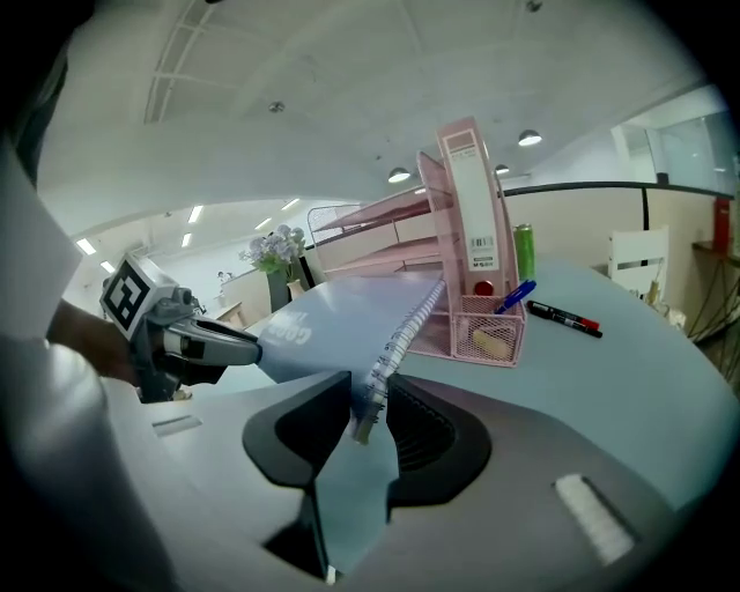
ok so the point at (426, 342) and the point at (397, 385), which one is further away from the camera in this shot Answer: the point at (426, 342)
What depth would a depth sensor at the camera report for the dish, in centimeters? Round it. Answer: The camera can't see the dish from here.
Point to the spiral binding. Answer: (399, 335)
